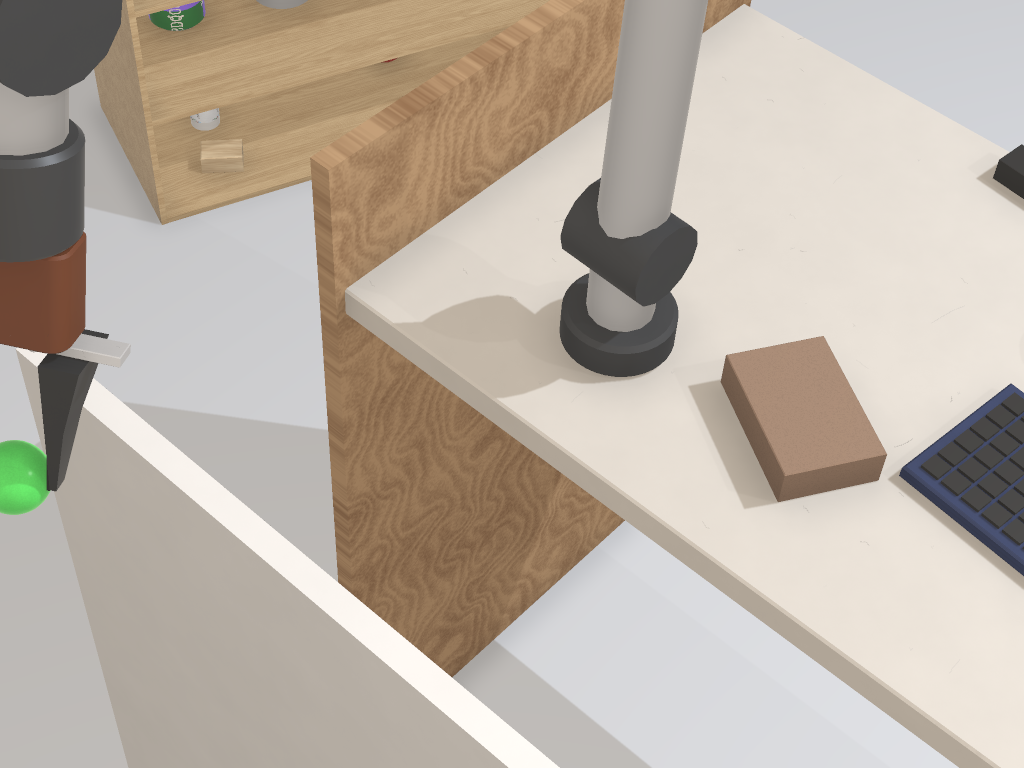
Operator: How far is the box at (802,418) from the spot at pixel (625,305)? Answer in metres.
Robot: 0.16 metres
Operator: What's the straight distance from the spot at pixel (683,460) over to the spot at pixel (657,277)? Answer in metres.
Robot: 0.14 metres
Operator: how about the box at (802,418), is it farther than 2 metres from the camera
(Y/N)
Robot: N
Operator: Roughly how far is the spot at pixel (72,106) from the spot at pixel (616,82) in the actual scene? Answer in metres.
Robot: 1.70 metres
